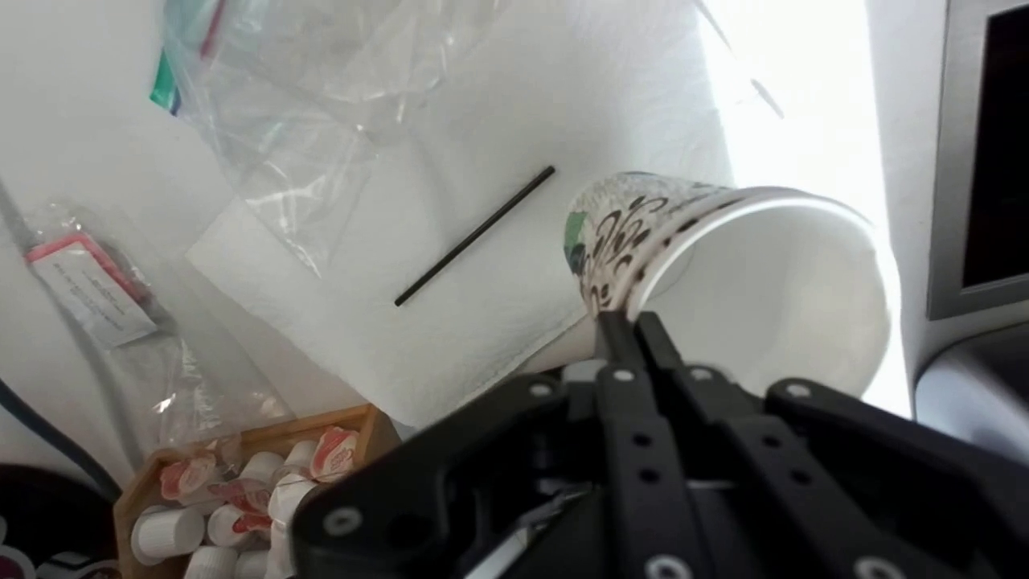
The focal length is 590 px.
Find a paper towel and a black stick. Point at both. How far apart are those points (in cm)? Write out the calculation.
Paper towel: at (598, 89), depth ≈ 28.4 cm
Black stick: at (541, 178), depth ≈ 30.6 cm
Gap in the image plane ≈ 4.7 cm
Depth gap = 30.6 − 28.4 = 2.2 cm
Straight-line distance = √(gap in the image plane² + depth gap²) = √(4.7² + 2.2²) = 5.2 cm
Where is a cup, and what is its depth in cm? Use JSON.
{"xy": [780, 324], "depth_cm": 21.3}
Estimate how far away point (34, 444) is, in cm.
40.5
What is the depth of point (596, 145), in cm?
29.8
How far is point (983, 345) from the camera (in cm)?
35.2
